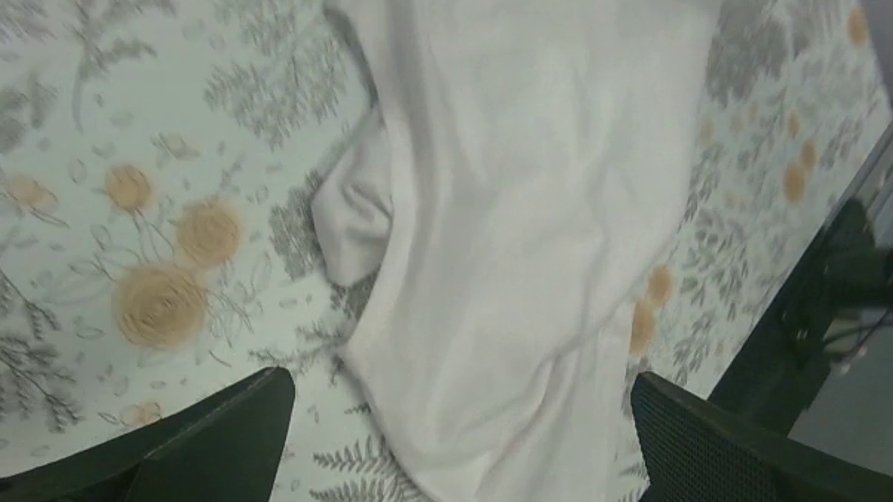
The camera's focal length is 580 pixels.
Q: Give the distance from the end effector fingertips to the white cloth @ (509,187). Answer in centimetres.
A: Estimated at 24.9 centimetres.
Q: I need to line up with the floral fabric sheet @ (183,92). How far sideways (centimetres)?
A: Looks like 13.2 centimetres left.
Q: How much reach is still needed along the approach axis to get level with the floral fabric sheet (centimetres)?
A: 17.2 centimetres.
